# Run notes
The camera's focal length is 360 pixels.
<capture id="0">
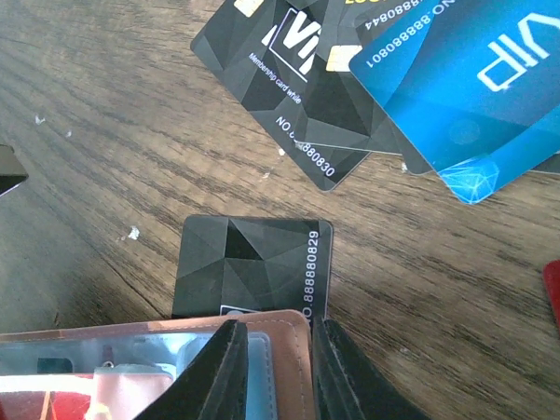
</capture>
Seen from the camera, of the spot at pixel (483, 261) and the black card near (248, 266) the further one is the black card near (248, 266).
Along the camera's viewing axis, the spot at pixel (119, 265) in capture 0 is 138 mm out.
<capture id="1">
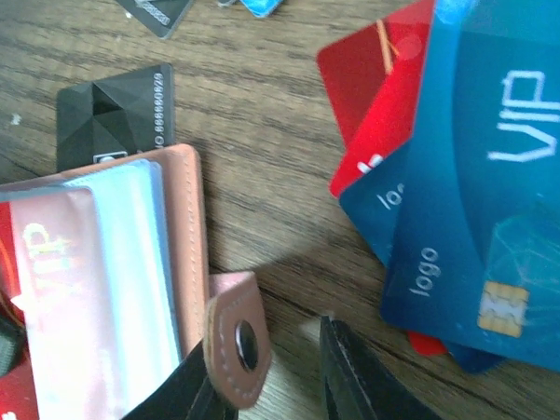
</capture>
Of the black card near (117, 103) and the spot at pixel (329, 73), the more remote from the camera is the black card near (117, 103).
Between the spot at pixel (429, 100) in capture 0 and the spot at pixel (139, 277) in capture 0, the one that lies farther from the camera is the spot at pixel (139, 277) in capture 0.
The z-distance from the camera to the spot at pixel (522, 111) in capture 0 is 84 mm.
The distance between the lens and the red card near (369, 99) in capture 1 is 96 mm.
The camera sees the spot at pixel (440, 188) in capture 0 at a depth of 93 mm.
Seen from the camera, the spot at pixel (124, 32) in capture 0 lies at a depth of 162 mm.
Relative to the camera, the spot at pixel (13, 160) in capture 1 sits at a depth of 146 mm.
